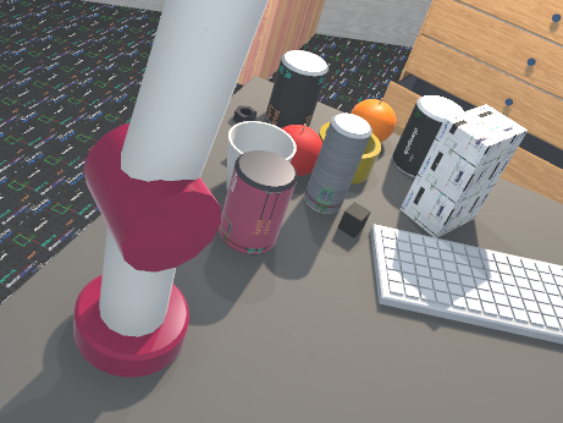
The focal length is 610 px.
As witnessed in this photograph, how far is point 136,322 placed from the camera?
22.22 inches

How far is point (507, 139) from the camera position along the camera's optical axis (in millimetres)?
796

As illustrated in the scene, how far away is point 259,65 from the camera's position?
2.744 m

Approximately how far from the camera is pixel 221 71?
1.356 ft

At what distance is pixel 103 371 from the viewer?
0.577 m

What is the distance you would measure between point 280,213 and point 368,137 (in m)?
0.154

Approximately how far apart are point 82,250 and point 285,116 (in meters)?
0.408

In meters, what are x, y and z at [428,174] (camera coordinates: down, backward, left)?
(-0.051, -0.841, -0.193)

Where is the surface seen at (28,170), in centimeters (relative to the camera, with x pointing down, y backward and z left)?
(-14.2, -204.5, 88.0)

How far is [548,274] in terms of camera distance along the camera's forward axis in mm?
842

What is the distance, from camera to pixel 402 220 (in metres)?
0.878

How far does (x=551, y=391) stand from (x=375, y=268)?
22.7 cm

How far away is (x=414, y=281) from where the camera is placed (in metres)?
0.765

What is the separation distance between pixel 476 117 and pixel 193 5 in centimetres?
53.0
